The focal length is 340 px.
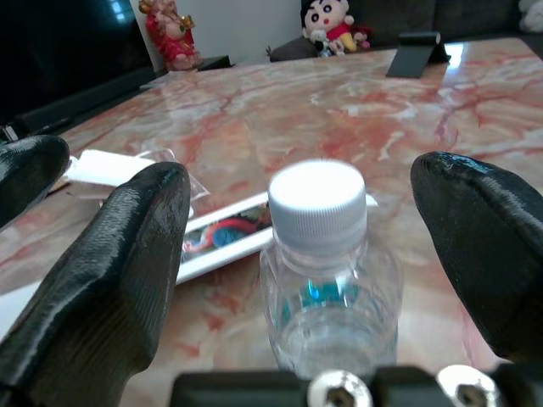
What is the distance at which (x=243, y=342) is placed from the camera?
0.222m

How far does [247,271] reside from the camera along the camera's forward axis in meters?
0.275

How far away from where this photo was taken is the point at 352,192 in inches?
3.81

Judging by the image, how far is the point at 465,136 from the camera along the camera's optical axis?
0.394m

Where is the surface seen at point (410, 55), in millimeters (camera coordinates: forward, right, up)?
(621, 257, 262)

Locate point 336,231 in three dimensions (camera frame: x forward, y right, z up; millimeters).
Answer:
(96, 19, -9)

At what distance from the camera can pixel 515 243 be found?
61mm

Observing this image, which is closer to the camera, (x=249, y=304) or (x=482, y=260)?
(x=482, y=260)

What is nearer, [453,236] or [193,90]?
[453,236]

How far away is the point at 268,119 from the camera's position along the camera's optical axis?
560mm

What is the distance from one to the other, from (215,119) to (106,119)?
321mm

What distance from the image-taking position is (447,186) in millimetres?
83

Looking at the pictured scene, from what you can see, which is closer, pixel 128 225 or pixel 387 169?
pixel 128 225

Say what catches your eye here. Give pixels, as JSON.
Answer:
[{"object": "small clear plastic bottle", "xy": [331, 271]}]

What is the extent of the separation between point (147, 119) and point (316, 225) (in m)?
0.683

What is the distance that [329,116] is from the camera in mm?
520

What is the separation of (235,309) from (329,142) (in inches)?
10.61

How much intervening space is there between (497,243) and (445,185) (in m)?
0.022
